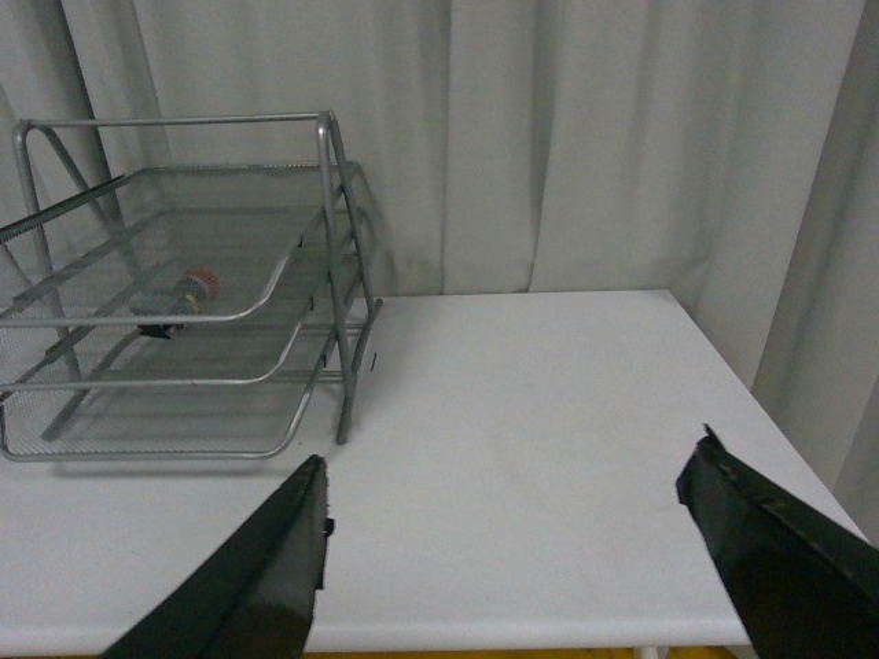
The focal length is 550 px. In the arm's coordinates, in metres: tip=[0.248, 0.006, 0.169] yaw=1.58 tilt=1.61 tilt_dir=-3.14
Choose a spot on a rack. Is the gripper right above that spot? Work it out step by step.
Rack: at (180, 301)
Where the gripper would land: below the picture
Error right in the picture ≈ -0.221 m
Error up in the picture ≈ 0.324 m
Picture right, in the arm's axes = (cos(yaw), sin(yaw)) = (cos(1.58), sin(1.58)) = (-0.009, 1.000)
Picture up, in the arm's axes = (-sin(yaw), cos(yaw)) = (-1.000, -0.009)
Move = error right × picture right + error up × picture up = -0.221 × (-0.009, 1.000) + 0.324 × (-1.000, -0.009) = (-0.322, -0.224) m
Goal = tip + move = (0.248, 0.006) + (-0.322, -0.224) = (-0.074, -0.218) m
Length of the move = √((-0.322)² + (-0.224)²) = 0.392 m
Lined up (within 0.02 m)? 0.392 ≥ 0.02, so no
